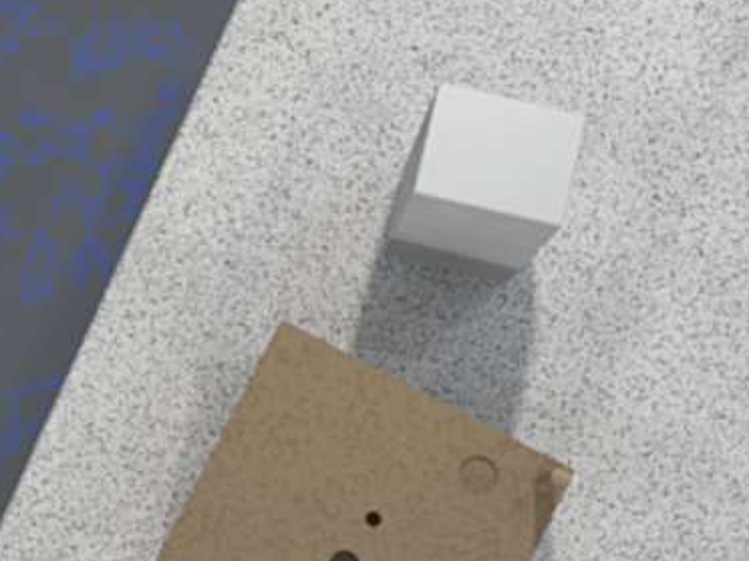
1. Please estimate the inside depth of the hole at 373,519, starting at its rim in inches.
0.4 inches
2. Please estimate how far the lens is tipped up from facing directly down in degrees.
10°
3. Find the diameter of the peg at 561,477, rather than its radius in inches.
0.4 inches
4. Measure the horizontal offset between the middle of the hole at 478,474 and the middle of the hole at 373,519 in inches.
2.0 inches
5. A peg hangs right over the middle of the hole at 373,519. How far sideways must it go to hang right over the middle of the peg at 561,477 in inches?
3.1 inches
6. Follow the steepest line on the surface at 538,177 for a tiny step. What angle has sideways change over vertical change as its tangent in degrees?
90°
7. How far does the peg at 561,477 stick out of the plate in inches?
1.7 inches
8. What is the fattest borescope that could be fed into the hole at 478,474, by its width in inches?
0.7 inches
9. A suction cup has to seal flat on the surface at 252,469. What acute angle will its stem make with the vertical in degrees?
0°
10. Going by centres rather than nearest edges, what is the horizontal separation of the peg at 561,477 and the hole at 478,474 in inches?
1.2 inches
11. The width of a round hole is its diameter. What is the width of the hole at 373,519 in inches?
0.3 inches
